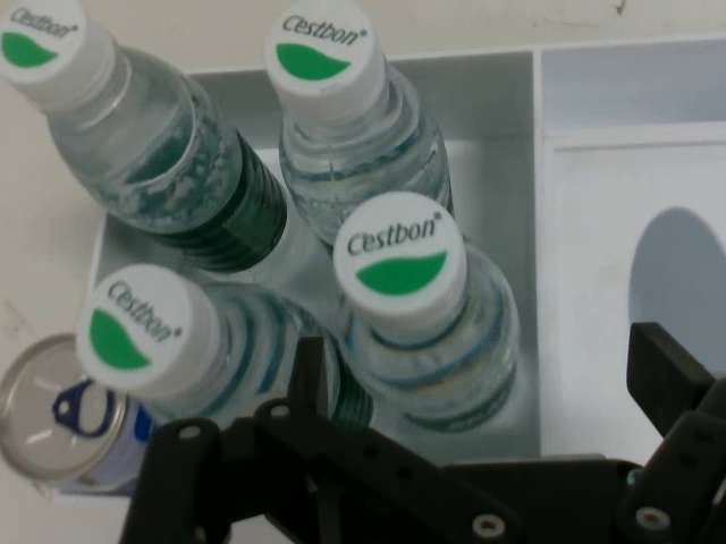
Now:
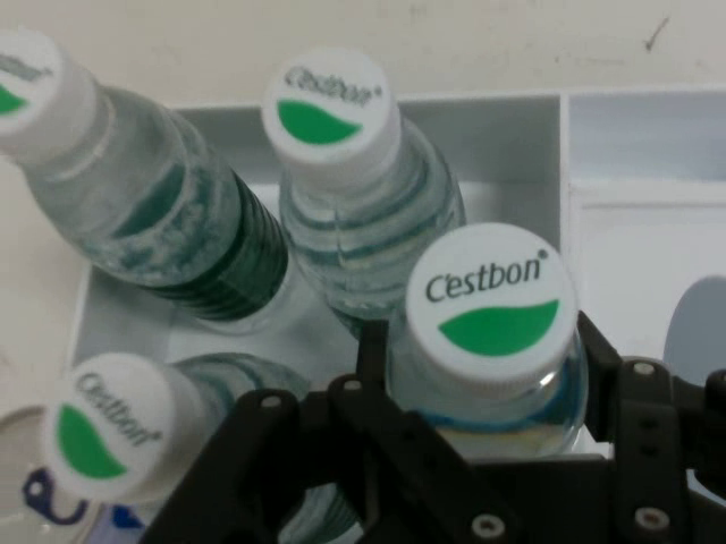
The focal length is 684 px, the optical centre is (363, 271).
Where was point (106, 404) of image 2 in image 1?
[133, 307]
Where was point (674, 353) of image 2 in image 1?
[638, 281]
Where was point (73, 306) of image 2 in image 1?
[85, 266]
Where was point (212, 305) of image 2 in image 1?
[218, 254]
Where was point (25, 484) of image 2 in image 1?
[55, 404]
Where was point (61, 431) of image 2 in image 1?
[94, 332]
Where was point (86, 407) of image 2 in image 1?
[116, 310]
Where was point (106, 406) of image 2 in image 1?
[133, 309]
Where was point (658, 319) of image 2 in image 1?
[623, 250]
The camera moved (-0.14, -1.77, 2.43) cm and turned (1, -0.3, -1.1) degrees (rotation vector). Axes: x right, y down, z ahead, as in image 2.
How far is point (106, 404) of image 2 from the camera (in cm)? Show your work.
Same point in image 1: (133, 307)
Lens distortion: small
Without the rotation = (133, 307) rotated by (-1, 0.3, 1.1) degrees = (136, 315)
Disparity in y = 315 - 404 = -89 px
Pixels from centre = 315 - 271 = 44 px
Depth = (focal length * move down - pixels from centre * move ahead) / disparity = (684 * (-1.77) - 44 * 2.43) / (-89) = (-1210.68 - 106.92) / (-89) = -1317.6 / (-89) = 14.8 cm
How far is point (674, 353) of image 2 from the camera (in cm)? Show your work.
Same point in image 1: (638, 281)
Lens distortion: small
Without the rotation = (638, 281) rotated by (-1, 0.3, 1.1) degrees = (642, 298)
Disparity in y = 298 - 353 = -55 px
Pixels from centre = 298 - 271 = 27 px
Depth = (focal length * move down - pixels from centre * move ahead) / disparity = (684 * (-1.77) - 27 * 2.43) / (-55) = (-1210.68 - 65.61) / (-55) = -1276.29 / (-55) = 23.2 cm
